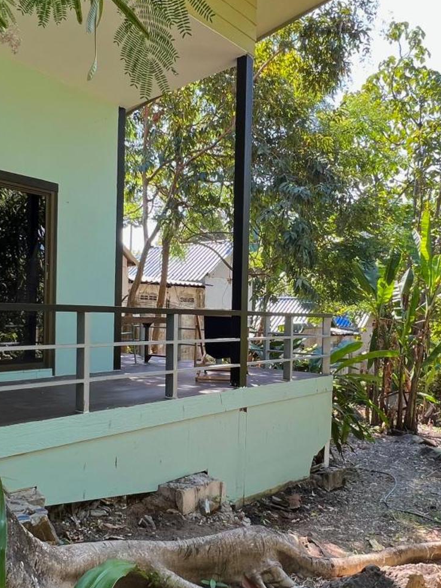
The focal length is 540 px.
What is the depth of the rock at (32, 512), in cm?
286.3
